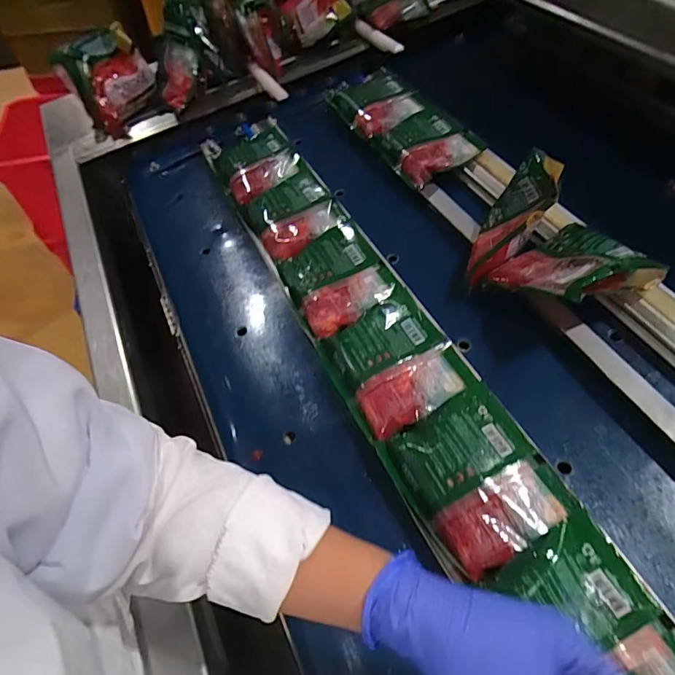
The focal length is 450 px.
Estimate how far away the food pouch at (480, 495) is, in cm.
41.0
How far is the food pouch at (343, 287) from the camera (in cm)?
56.9
